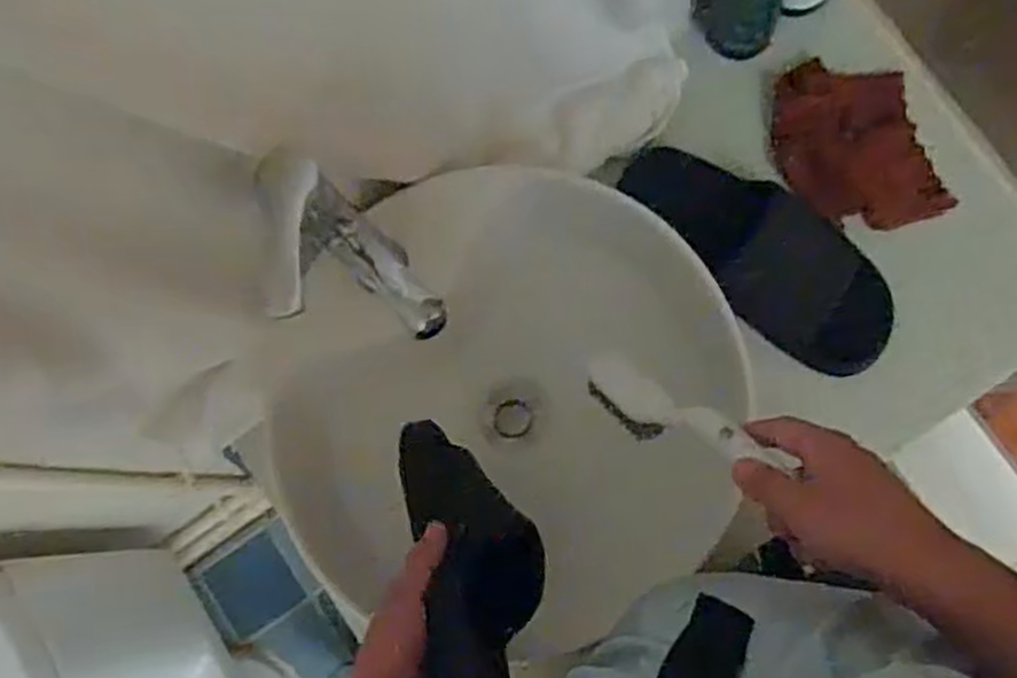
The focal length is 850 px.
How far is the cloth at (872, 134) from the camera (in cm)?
78.1
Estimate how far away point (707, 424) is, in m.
0.576
